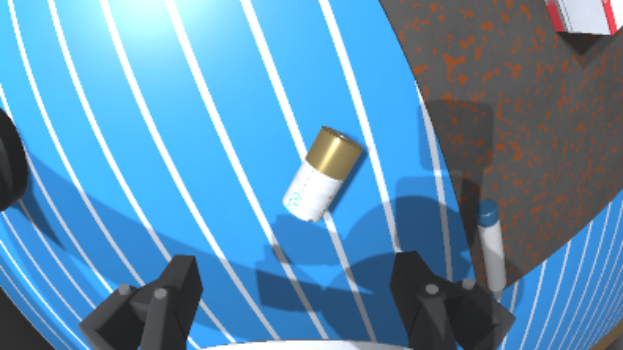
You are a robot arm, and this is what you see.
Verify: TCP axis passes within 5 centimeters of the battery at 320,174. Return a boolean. true
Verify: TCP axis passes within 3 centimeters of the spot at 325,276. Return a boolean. false
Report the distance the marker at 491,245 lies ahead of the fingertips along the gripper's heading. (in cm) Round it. 6 centimeters more.
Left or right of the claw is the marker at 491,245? right
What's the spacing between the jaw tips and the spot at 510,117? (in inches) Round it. Around 7 inches, I'd say.
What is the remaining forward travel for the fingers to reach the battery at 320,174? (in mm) Something like 53 millimeters.
